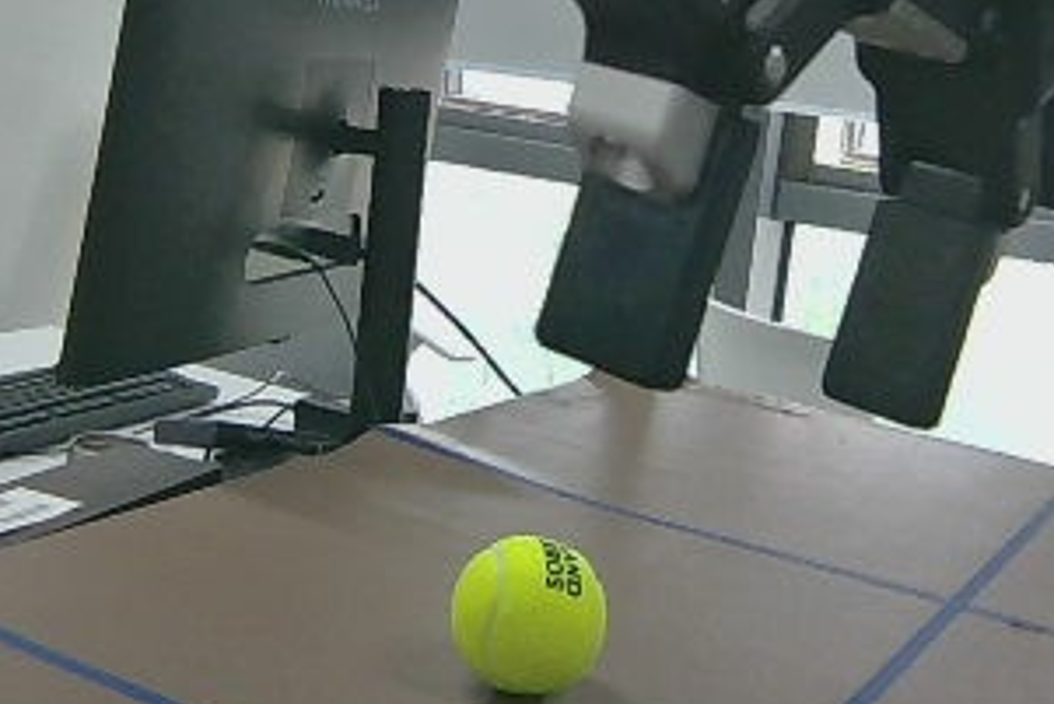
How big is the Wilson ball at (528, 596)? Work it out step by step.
Physical size ≈ 6.5 cm
Opposite edges: (528, 537), (528, 695)
Size in the image = 695 - 537 = 158 px
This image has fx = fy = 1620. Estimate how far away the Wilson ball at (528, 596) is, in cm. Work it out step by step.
Depth = focal length * physical size / size in the image = 1620 * 6.5 / 158 = 66.6 cm
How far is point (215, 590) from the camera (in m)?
0.789
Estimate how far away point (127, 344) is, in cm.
105.0
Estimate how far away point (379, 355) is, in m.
1.243
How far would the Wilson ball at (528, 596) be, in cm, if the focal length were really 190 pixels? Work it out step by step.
Depth = focal length * physical size / size in the image = 190 * 6.5 / 158 = 7.8 cm
